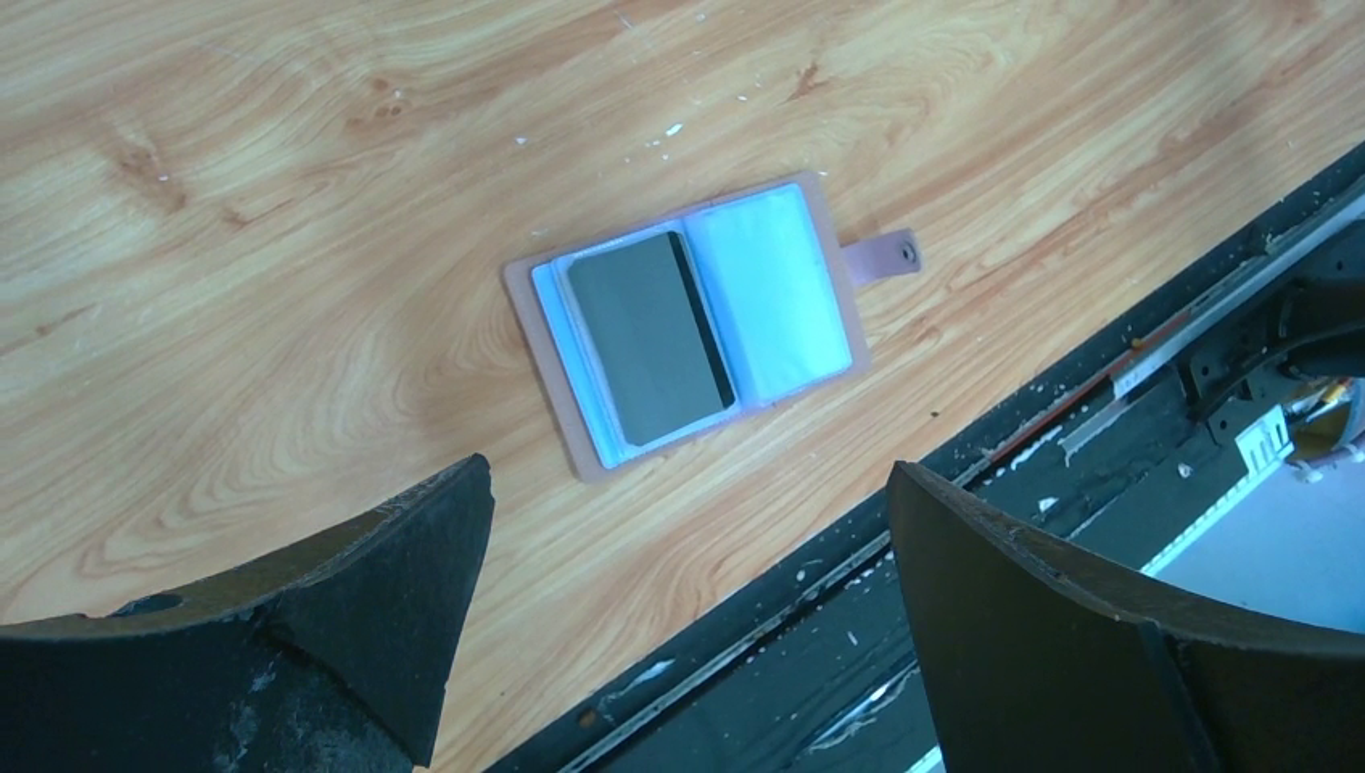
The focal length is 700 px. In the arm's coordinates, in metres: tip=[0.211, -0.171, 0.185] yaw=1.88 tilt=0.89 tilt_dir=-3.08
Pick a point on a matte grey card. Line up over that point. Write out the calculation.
Matte grey card: pixel (649, 338)
Spot straight below the gripper: (576, 414)
Error right in the picture ~ 0.030 m
Error up in the picture ~ 0.035 m
Picture right, in the arm's axes = (cos(yaw), sin(yaw)) = (cos(1.88), sin(1.88)) = (-0.304, 0.953)
Picture up, in the arm's axes = (-sin(yaw), cos(yaw)) = (-0.953, -0.304)
Move = error right * picture right + error up * picture up = 0.030 * (-0.304, 0.953) + 0.035 * (-0.953, -0.304) = (-0.042, 0.018) m
New position = tip + move = (0.211, -0.171) + (-0.042, 0.018) = (0.169, -0.153) m
Distance to move = sqrt((-0.042)**2 + 0.018**2) = 0.046 m
Lined up before moving (within 0.02 m)? 0.046 >= 0.02, so no
